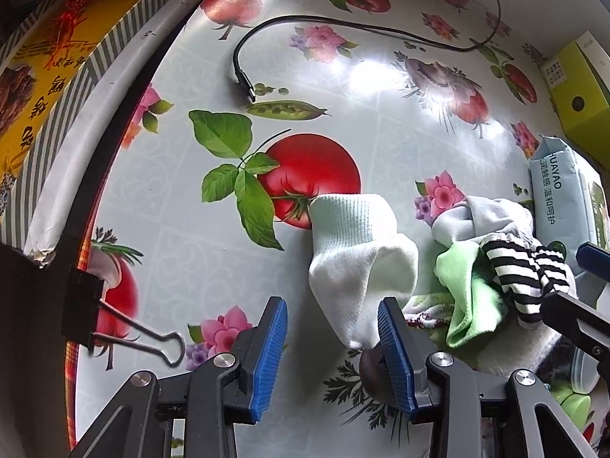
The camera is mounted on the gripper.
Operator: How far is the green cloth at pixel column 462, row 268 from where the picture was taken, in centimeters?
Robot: Roughly 14.1 centimeters.
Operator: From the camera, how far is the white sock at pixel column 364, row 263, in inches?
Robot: 4.7 inches.
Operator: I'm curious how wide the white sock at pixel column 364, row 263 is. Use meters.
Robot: Something like 0.051 meters.
